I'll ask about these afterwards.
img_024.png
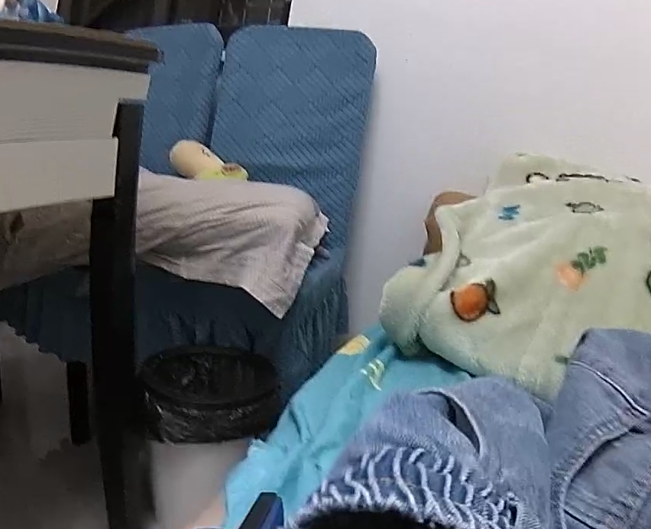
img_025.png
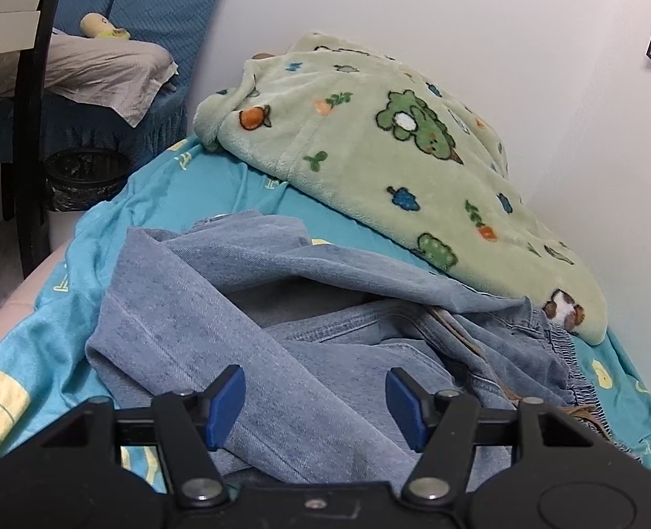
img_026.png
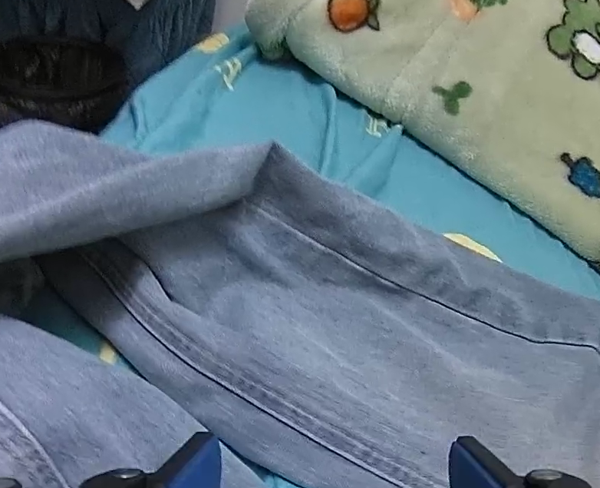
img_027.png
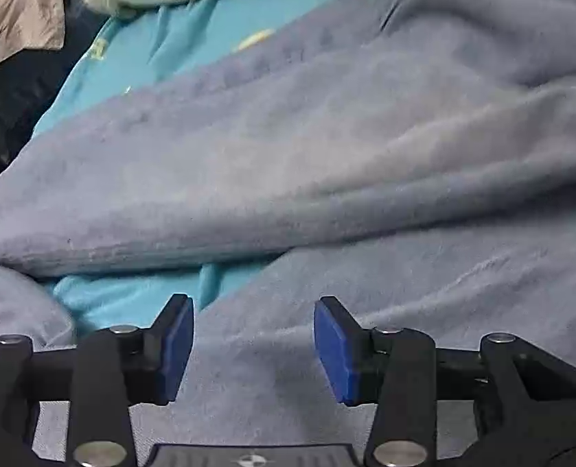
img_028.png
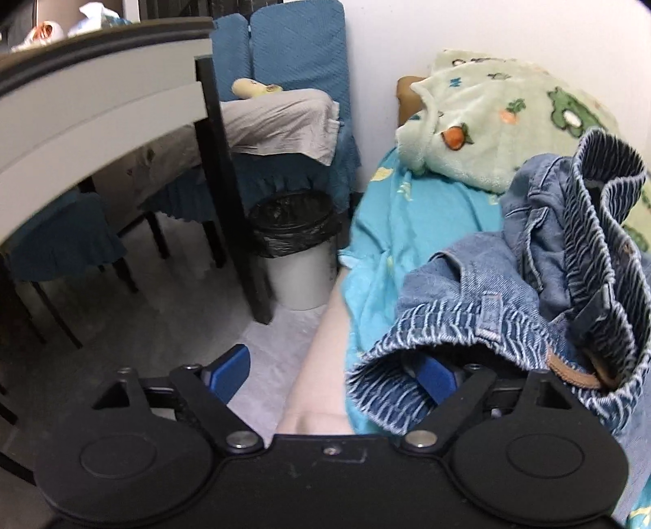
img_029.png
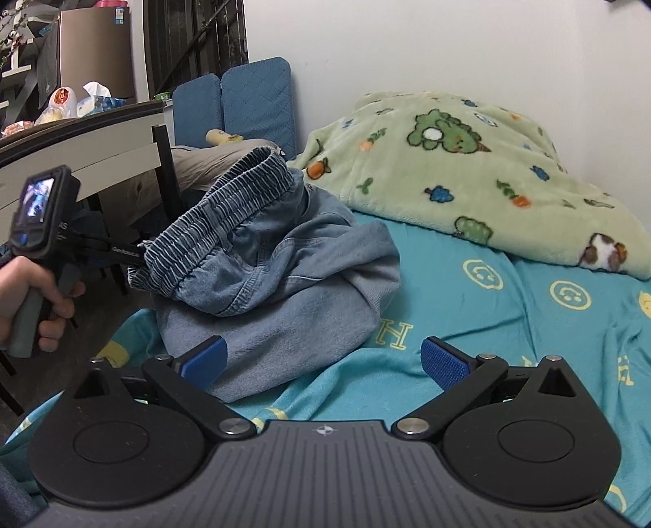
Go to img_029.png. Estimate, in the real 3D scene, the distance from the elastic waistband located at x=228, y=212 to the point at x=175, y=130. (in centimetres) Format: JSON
{"estimate_cm": 138.2}
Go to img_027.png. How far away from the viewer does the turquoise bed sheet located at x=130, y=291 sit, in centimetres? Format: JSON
{"estimate_cm": 29.5}
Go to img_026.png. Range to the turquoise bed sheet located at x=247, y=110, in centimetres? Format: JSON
{"estimate_cm": 50.7}
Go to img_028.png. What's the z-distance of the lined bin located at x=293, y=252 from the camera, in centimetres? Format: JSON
{"estimate_cm": 69.9}
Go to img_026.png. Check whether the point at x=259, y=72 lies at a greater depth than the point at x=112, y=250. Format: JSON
{"estimate": true}
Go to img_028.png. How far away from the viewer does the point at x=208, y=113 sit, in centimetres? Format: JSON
{"estimate_cm": 45.1}
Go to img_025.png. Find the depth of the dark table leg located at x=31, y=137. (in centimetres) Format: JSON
{"estimate_cm": 55.8}
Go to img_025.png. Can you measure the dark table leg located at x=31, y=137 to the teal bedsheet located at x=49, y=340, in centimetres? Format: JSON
{"estimate_cm": 60.1}
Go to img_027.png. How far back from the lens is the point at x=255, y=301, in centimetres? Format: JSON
{"estimate_cm": 23.6}
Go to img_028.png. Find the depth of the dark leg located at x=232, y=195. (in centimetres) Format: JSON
{"estimate_cm": 58.7}
